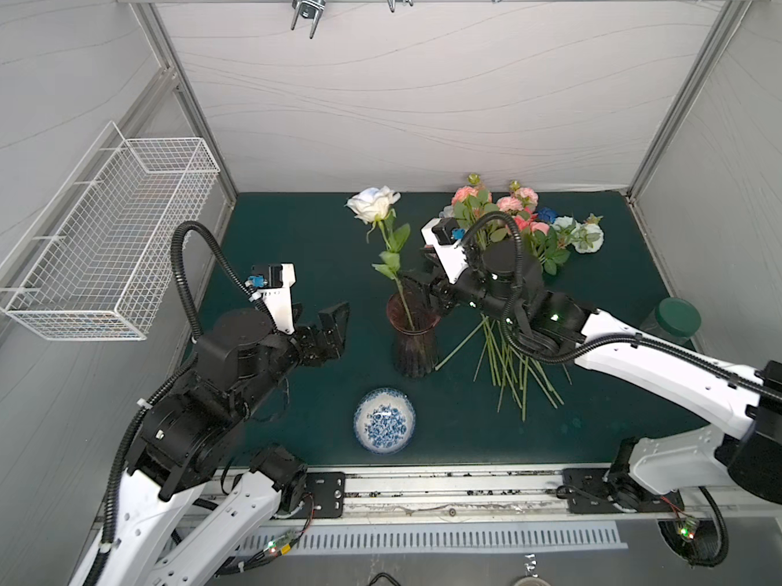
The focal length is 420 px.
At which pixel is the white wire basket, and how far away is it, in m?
(100, 270), 0.685 m
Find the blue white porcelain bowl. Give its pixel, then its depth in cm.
(385, 418), 83.1 cm
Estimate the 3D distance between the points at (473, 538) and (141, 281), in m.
0.669
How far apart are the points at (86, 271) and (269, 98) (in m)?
0.558
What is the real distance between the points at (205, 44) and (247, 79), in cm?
10.7
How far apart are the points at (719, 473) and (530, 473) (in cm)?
35.8
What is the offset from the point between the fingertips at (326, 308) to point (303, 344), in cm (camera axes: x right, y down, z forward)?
-1.0, 2.8, -9.8
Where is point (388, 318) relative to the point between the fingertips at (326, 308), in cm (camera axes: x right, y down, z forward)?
8.9, 3.3, 9.2
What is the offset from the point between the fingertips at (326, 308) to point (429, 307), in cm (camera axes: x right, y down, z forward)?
15.7, -0.4, -1.1
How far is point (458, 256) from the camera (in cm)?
60.6
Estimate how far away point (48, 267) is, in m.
0.610
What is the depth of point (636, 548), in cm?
70.6
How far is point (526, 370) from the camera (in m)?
0.886
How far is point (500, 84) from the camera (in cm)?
100.4
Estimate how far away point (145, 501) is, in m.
0.397
